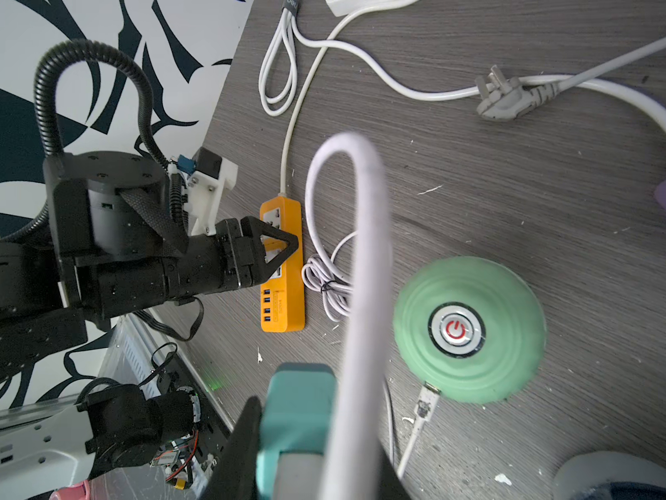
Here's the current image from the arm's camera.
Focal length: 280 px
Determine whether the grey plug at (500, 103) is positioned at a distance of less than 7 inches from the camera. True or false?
False.
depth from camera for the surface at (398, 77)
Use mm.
Around 331 millimeters.
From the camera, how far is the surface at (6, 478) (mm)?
Around 237 millimeters.
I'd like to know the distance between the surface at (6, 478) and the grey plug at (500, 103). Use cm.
Around 55.5 centimeters.
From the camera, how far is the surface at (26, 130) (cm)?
Around 37.3 centimeters.
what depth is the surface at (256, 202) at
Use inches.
Around 16.8 inches.
